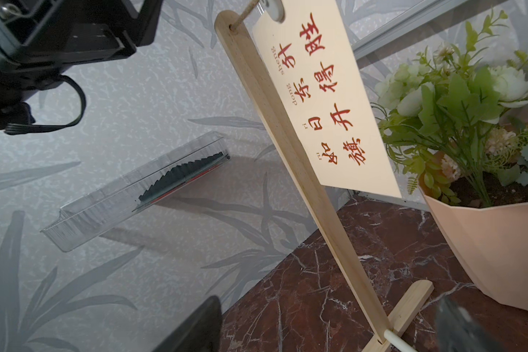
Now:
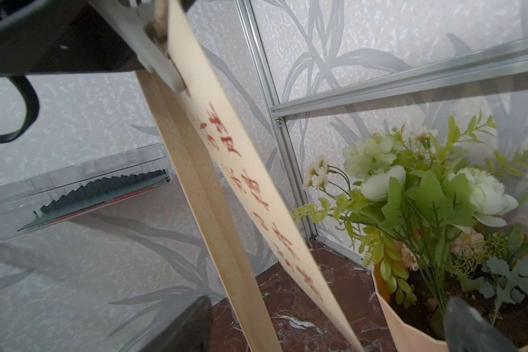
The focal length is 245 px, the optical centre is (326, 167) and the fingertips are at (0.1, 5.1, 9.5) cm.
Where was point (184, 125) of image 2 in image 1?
[259, 74]
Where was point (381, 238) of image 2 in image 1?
[422, 155]
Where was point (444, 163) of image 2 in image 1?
[468, 71]
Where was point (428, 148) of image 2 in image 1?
[452, 61]
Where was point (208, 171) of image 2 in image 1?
[280, 108]
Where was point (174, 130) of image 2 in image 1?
[253, 78]
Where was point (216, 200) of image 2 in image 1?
[288, 131]
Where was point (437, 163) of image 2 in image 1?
[462, 70]
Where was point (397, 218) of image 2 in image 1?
[433, 124]
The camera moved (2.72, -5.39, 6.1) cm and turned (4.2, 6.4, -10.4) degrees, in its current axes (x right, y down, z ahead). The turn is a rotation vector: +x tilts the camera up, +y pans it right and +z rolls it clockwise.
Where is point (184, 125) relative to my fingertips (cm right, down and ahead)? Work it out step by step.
Same point in image 1: (259, 74)
Lens distortion: small
Without the rotation = (259, 74) rotated by (-4.2, -6.4, 10.4) degrees = (248, 78)
Shift in x = 248 - 184 = 64 px
Pixels from centre = 248 - 326 = -78 px
Depth = (focal length * move right - pixels from centre * move ahead) / shift = (245 * 2.72 - (-78) * 6.1) / 64 = (666.4 - (-475.8)) / 64 = 1142.2 / 64 = 17.8 cm
Right of the camera ≈ -10.3 cm
Down from the camera ≈ -2.8 cm
Offset = (right, down, depth) - fingertips = (-10.3, -2.8, 17.8) - (0.1, 5.1, 9.5) = (-10.4, -7.9, 8.3) cm
Between the fingers? no
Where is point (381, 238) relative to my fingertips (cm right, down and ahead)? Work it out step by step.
Same point in image 1: (422, 155)
Lens distortion: small, but non-square pixels can throw off triangulation
Estimated depth ≈ 30.9 cm
Right of the camera ≈ 7.0 cm
Down from the camera ≈ 8.5 cm
Offset = (right, down, depth) - fingertips = (7.0, 8.5, 30.9) - (0.1, 5.1, 9.5) = (6.9, 3.4, 21.4) cm
Between the fingers? no
